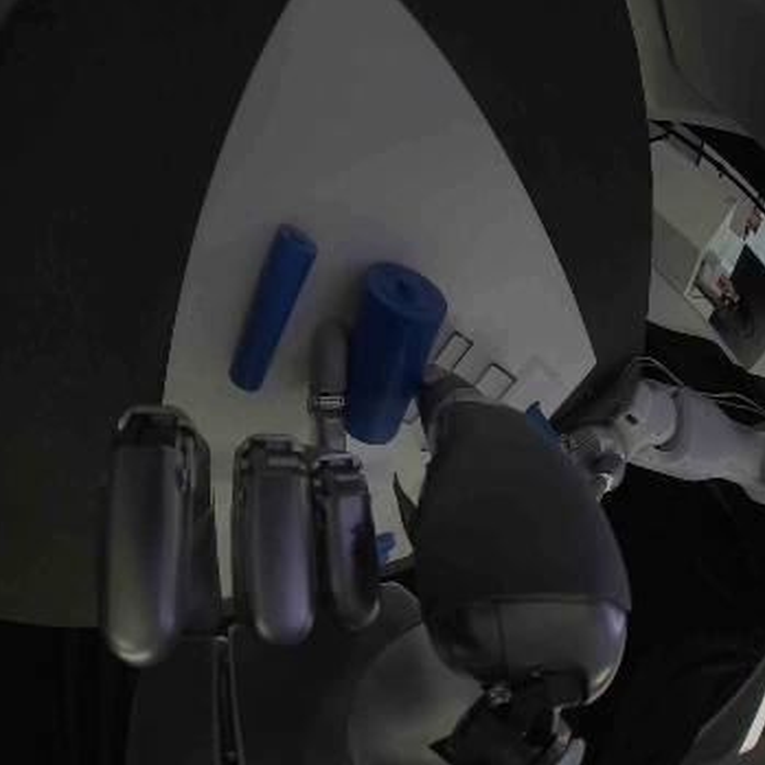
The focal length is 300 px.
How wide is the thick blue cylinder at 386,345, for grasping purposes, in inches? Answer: About 1.1 inches.
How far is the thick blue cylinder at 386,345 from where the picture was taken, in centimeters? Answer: About 10.7 centimeters.
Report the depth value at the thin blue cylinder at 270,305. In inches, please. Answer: About 3.5 inches.
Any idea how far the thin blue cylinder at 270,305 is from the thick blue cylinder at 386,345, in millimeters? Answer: About 42 millimeters.
